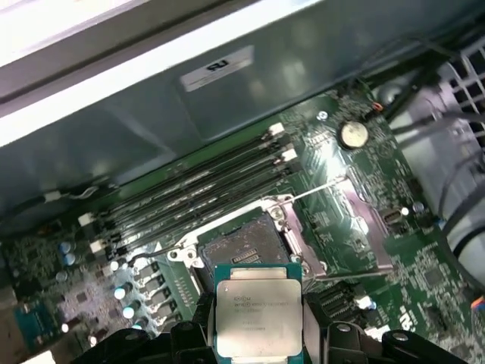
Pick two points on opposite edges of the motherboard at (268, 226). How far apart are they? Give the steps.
Real size ≈ 30.0 cm
Endpoints: (41, 226), (436, 226)
Apparent size = 436 − 41 = 395 px
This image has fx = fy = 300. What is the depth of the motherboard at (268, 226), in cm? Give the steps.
Depth = focal length × real size ÷ apparent size = 300 × 30.0 ÷ 395 = 22.8 cm
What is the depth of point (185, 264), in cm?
22.3
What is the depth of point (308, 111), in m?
0.232
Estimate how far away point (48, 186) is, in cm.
16.5
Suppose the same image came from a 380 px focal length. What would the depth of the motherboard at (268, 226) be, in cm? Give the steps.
Depth = focal length × real size ÷ apparent size = 380 × 30.0 ÷ 395 = 28.9 cm
